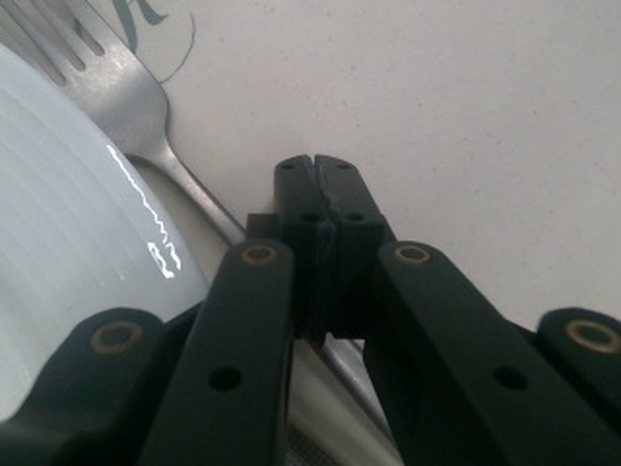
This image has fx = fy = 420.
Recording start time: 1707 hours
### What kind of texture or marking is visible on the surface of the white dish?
Faint concentric ridges

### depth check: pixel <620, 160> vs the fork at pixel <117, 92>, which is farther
pixel <620, 160>

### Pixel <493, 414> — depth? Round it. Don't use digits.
five centimetres

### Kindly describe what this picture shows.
A dark two-fingered gripper is positioned over a metal fork lying beside a glossy white dish on a pale surface.

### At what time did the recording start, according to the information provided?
1707 hours

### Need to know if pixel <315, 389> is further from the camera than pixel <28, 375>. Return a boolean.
true

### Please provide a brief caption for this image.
Robot gripper above a table setting

